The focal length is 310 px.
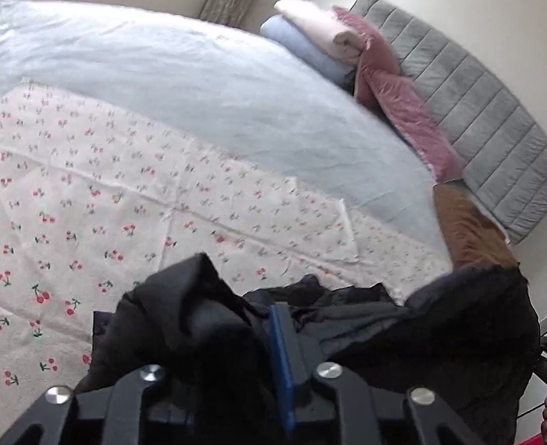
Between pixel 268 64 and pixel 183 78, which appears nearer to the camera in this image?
pixel 183 78

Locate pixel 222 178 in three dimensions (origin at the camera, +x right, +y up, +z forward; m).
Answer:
(-0.070, 0.061, 0.430)

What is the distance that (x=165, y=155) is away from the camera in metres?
0.400

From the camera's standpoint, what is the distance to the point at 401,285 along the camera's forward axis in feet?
1.607

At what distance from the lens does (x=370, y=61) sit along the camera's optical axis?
1.387 metres

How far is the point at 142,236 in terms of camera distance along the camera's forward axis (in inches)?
11.29

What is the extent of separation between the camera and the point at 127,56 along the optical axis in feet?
1.895

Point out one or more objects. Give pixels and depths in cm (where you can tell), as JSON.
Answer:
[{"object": "black quilted puffer jacket", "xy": [430, 327]}, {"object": "cherry-print sheet", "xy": [73, 219], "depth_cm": 25.1}, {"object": "pillows", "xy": [353, 41], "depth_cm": 131.7}, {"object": "pale blue cover", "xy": [149, 66], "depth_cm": 59.3}]

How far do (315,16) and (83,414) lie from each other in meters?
1.721

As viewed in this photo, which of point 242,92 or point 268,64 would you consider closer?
point 242,92

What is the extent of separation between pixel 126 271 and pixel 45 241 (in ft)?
0.261

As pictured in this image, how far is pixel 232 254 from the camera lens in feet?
1.109

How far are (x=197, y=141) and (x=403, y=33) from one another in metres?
1.786

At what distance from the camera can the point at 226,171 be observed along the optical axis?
447mm

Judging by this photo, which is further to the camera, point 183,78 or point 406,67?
point 406,67

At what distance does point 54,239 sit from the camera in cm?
22.6

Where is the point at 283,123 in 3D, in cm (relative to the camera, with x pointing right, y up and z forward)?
(2.6, 22.9, 70.4)

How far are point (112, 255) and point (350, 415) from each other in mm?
250
